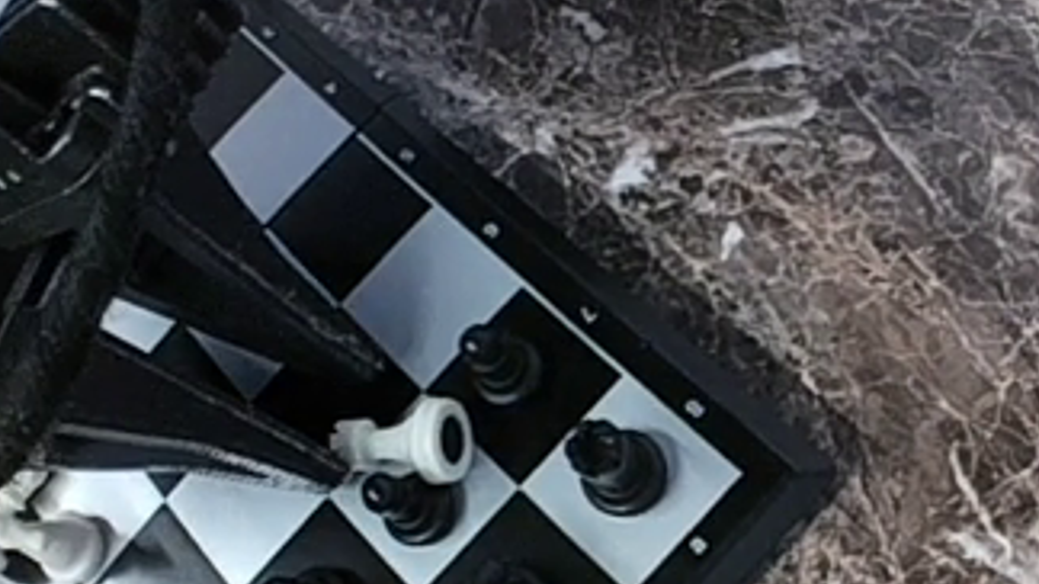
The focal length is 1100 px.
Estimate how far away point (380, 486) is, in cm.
22.1
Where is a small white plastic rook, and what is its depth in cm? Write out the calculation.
Position in the image: (428, 444)
Opposite edges: (331, 439), (473, 439)
Size in the image = 473 - 331 = 142 px
Real size: about 3.1 cm
Depth = focal length * real size / size in the image = 1100 * 3.1 / 142 = 24.0 cm
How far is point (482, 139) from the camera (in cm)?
27.4
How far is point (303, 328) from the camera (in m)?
0.214
